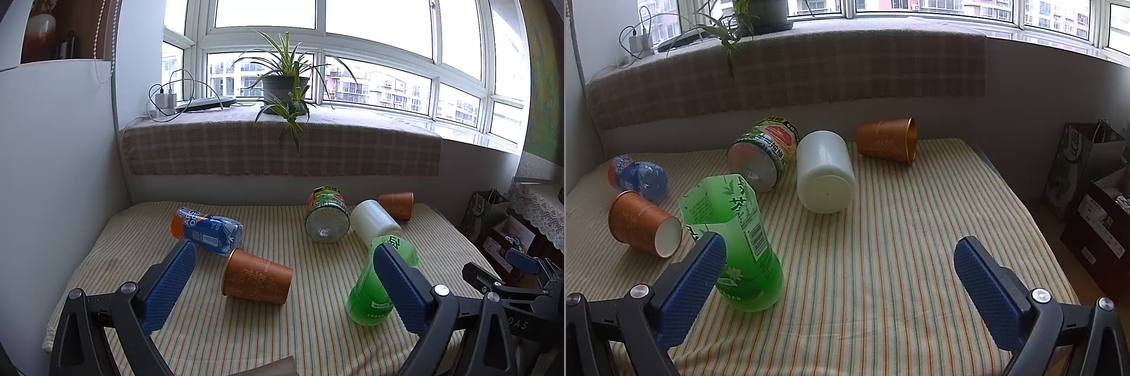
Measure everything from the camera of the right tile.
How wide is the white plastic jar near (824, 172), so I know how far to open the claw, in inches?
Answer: 2.6 inches
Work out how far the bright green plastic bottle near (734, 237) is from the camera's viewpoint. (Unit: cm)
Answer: 17.5 centimetres
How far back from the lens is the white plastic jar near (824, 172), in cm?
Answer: 30.6 centimetres
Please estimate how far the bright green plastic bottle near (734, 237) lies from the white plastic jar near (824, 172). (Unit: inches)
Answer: 5.8 inches
